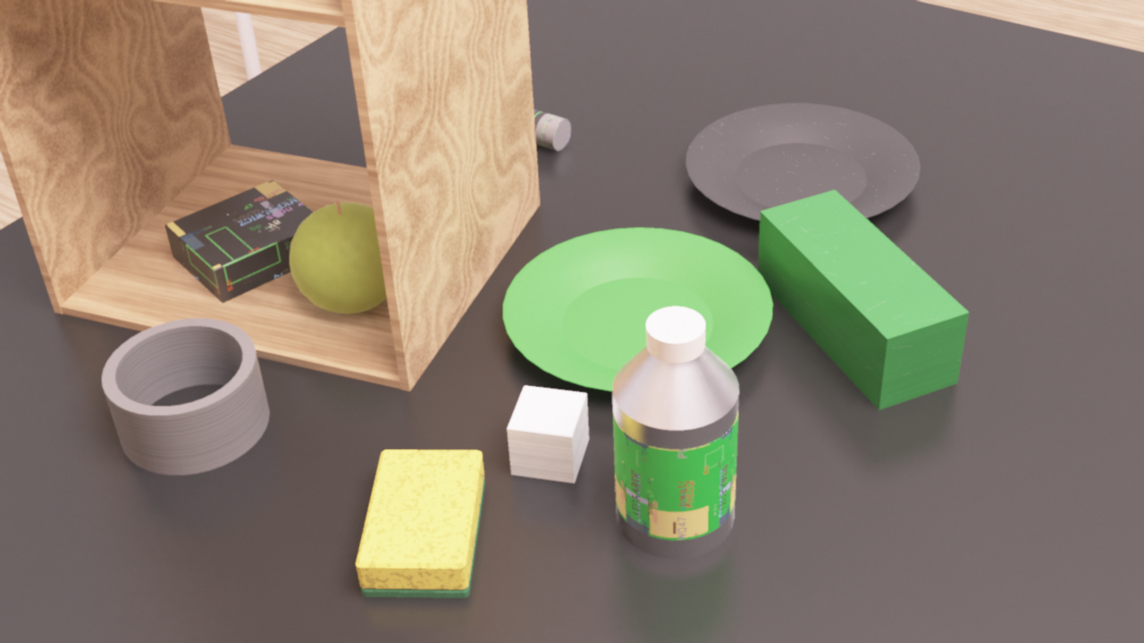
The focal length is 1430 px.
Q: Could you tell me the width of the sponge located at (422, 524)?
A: 6.2 centimeters.
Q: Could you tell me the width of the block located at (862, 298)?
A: 7.9 centimeters.
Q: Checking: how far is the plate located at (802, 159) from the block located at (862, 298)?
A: 25.1 centimeters.
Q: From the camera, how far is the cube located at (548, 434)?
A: 81.5 centimeters.
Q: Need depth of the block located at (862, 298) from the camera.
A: 87.2 centimeters.
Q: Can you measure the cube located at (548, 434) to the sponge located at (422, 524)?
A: 9.0 centimeters.
